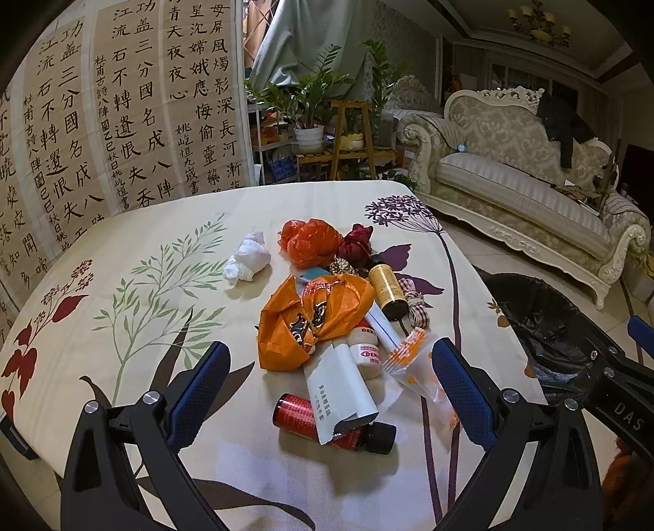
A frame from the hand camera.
Depth estimate for pixel (485,105), please. Round it. Tell me briefly.
The depth is 56 inches.
depth of pixel (512,258)
Round it. Tell me briefly.
That's 51 inches.
Find the depth of pixel (485,241). Round it. Tell me briefly.
56 inches.
Pixel (284,456) is how far from the camera? Round it. Tell me briefly.
The depth is 5 inches.
how far away is pixel (528,181) from the camera in this shot
Round it. Tell me briefly.
Roughly 43 inches from the viewpoint.
